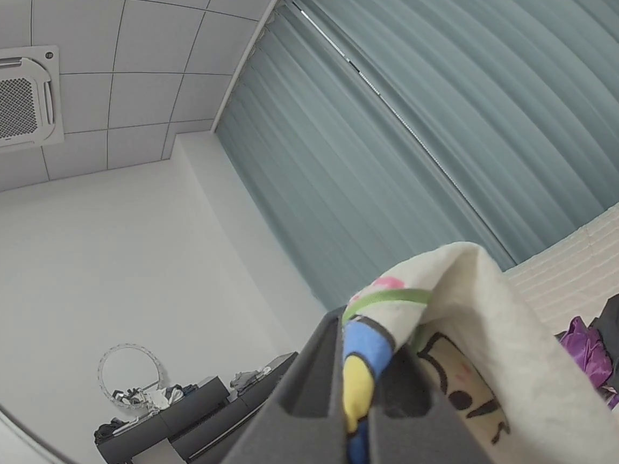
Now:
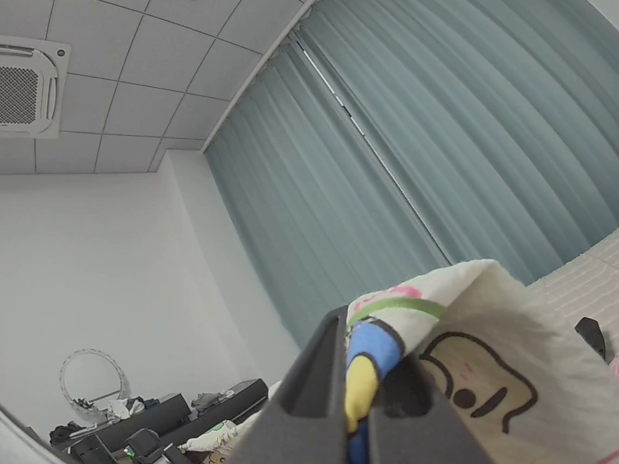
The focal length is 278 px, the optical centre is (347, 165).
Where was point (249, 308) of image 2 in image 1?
[278, 283]
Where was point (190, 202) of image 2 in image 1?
[206, 184]
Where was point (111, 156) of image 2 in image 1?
[122, 151]
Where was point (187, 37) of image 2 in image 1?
[176, 15]
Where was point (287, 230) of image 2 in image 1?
[307, 200]
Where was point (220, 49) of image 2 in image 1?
[212, 22]
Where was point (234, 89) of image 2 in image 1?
[235, 62]
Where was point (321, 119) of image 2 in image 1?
[328, 79]
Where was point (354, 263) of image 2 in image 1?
[379, 227]
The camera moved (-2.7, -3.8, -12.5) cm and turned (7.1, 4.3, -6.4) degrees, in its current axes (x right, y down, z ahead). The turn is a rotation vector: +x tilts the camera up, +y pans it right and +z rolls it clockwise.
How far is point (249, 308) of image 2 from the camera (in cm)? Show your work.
In image 1: (278, 283)
Lens distortion: too large to triangulate
Depth by eye ≈ 224.1 cm
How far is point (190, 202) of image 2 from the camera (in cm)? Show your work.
In image 1: (206, 184)
Lens distortion: too large to triangulate
Depth by eye ≈ 249.8 cm
